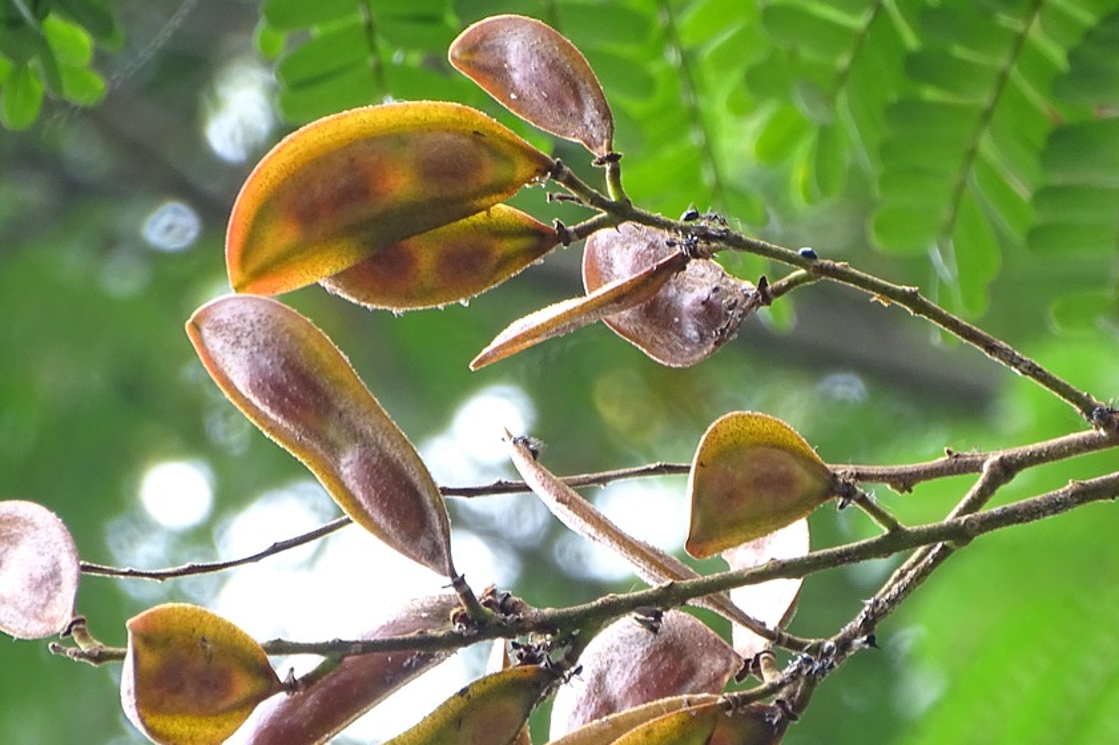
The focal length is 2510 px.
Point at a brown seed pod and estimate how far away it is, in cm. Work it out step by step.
Location: (675, 305)
Edge pixels: (584, 246), (733, 337)
Span in pixels = sqrt((733 - 584)^2 + (337 - 246)^2) = 175 px
True span: about 3.0 cm
Distance = focal length * true span / span in pixels = 2510 * 3.0 / 175 = 43.0 cm
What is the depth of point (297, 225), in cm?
41.6
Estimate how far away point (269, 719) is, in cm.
39.4
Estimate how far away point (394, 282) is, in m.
0.432
